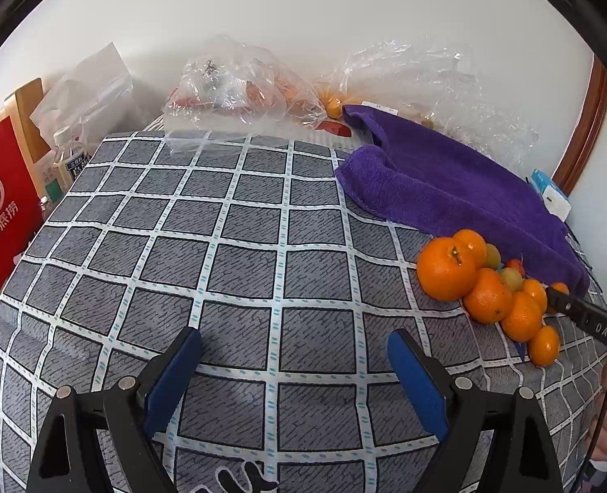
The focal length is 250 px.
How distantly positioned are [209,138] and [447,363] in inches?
10.52

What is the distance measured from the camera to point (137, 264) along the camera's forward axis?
0.127 metres

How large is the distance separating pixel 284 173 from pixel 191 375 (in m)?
0.171

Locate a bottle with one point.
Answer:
(68,157)

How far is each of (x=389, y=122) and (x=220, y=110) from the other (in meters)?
0.220

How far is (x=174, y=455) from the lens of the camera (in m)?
0.065

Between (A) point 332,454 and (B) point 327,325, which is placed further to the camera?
(B) point 327,325

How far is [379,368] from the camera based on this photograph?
11.1 centimetres

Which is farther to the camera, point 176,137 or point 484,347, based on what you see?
point 176,137

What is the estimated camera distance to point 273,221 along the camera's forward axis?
0.170 m

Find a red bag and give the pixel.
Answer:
[0, 207]

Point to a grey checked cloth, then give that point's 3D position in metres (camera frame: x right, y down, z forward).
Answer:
(238, 264), at (-0.038, 0.010, 0.142)

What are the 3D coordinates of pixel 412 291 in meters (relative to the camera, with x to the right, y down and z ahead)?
(0.070, 0.028, 0.150)

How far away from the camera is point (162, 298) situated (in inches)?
4.60

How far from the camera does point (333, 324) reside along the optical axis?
0.123 meters

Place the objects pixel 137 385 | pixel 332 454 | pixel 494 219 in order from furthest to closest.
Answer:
pixel 494 219, pixel 332 454, pixel 137 385

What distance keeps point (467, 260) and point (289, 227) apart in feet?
0.387

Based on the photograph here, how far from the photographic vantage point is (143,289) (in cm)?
11.7

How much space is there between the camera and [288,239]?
0.160 metres

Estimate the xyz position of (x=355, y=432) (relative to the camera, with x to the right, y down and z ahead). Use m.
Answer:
(0.024, 0.081, 0.087)
